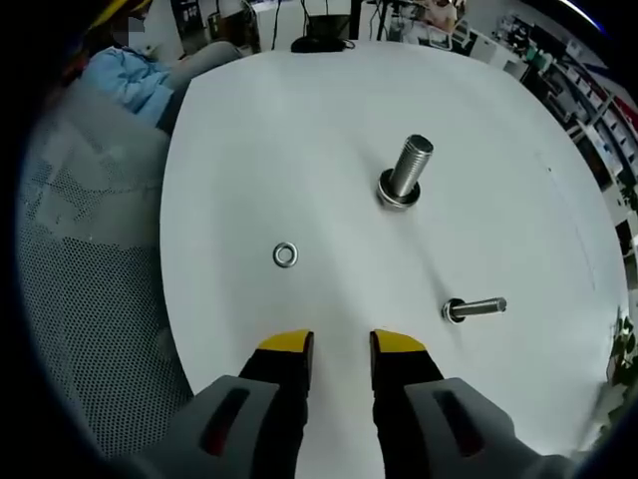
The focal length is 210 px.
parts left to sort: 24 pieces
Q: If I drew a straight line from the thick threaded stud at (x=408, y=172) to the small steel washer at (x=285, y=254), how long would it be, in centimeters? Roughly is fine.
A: About 11 cm
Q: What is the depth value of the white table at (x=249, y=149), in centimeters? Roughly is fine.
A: About 19 cm
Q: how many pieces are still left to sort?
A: there are 24 pieces left to sort.
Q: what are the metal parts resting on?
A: a white table
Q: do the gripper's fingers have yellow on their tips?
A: yes, both fingertips have yellow on them.
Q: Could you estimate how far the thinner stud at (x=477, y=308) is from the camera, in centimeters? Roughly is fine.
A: About 10 cm
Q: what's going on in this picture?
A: a gripper with two fingers is over a table holding a few small metal parts, with a cluttered room in the background.
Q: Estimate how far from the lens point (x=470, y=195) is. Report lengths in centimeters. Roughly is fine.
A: About 18 cm
